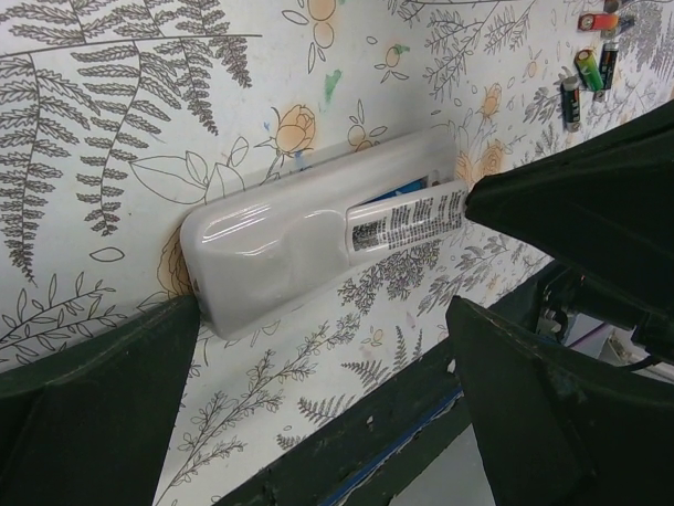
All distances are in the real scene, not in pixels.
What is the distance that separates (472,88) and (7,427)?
0.234 meters

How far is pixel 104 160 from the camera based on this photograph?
0.386 ft

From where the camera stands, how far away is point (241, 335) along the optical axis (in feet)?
0.499

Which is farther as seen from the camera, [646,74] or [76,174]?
[646,74]

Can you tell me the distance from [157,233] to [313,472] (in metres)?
0.175

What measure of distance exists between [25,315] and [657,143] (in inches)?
7.67

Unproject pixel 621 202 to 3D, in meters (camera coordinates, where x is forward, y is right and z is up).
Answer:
(0.149, 0.097, 0.017)

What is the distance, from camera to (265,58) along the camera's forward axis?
0.464ft

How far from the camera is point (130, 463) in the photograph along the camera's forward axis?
0.099 metres

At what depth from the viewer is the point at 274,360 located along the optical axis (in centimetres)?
18.9

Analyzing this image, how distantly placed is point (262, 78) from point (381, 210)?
0.063m

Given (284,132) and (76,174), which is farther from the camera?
(284,132)

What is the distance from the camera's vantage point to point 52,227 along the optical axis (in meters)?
0.114

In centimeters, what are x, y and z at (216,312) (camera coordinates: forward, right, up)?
(14.1, -4.0, -1.9)

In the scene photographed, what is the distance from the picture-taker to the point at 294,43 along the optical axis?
14.7cm

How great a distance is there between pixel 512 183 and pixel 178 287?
0.128m

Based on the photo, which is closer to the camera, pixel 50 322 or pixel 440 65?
pixel 50 322

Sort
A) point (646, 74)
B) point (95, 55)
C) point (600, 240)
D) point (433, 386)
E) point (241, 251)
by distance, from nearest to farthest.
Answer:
1. point (95, 55)
2. point (241, 251)
3. point (600, 240)
4. point (433, 386)
5. point (646, 74)

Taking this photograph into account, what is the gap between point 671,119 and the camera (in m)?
0.139

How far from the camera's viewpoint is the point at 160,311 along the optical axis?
4.89 inches

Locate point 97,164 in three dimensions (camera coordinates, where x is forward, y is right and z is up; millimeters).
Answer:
(117, -66, 24)

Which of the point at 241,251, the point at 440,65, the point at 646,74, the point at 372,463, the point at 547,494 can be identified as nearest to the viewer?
the point at 547,494

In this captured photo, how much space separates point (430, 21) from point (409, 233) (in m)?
0.096
